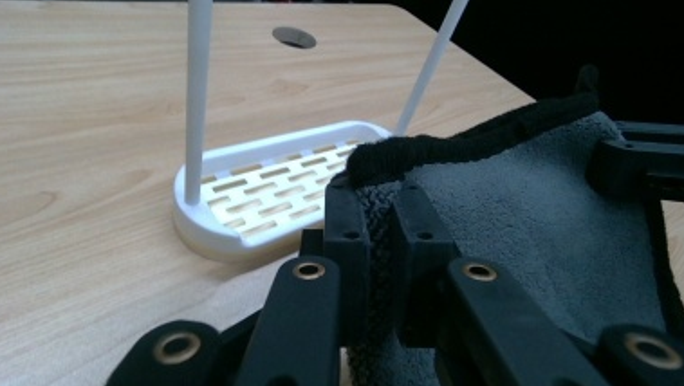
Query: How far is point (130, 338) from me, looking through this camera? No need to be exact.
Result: 17 cm
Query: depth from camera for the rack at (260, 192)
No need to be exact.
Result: 24 cm
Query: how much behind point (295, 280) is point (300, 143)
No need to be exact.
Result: 20 cm
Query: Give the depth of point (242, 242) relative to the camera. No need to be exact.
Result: 20 cm
